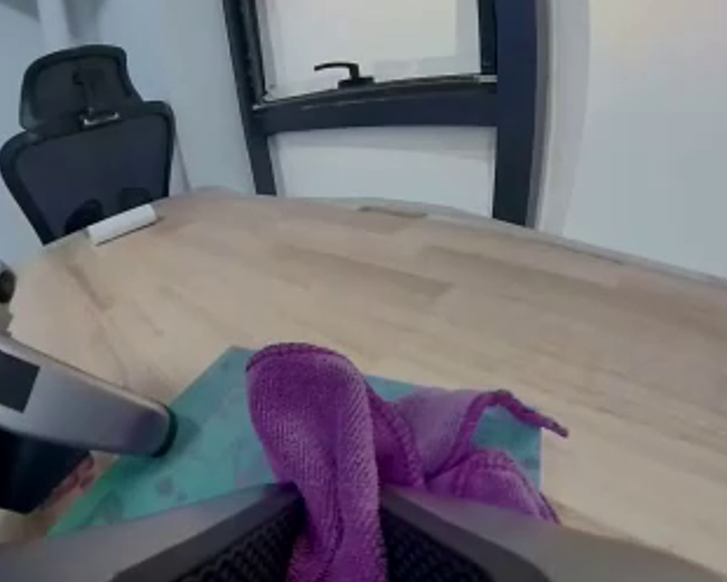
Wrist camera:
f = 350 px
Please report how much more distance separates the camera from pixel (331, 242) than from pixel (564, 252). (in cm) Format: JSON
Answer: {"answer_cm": 7.2}
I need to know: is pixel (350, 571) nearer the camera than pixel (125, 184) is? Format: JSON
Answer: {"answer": true}
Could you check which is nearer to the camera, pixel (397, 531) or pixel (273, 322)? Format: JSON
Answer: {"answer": "pixel (397, 531)"}
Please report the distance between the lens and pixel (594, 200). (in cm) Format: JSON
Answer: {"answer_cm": 65.3}
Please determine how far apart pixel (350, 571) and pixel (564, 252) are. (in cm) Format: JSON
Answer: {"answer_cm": 37.2}
